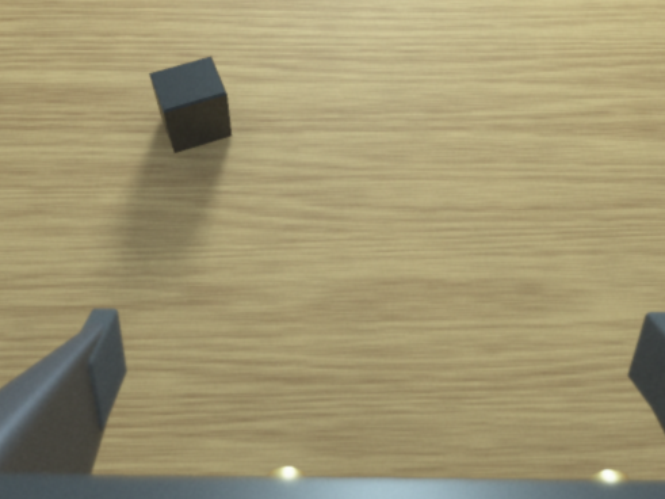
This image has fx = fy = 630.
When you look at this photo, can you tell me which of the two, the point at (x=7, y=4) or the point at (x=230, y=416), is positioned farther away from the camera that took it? The point at (x=7, y=4).
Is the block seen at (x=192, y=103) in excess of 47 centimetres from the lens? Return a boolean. False
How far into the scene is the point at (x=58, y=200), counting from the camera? 33.3 centimetres.
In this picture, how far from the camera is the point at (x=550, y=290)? 33.6 centimetres.
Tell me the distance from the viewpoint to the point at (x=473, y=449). 29.9 centimetres.
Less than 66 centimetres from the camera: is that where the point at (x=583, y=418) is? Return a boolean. True
